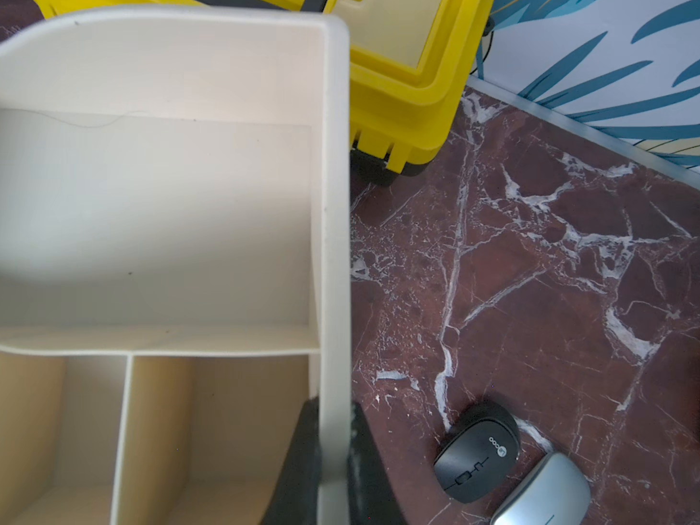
<question>Which side of the frame, right or left, is free of the organizer at pixel <115, 283>?</question>
<answer>Right.</answer>
<question>If the goal is to get the black mouse nearer the photo's vertical midline, should I tap its right or left side?</question>
<answer>Right.</answer>
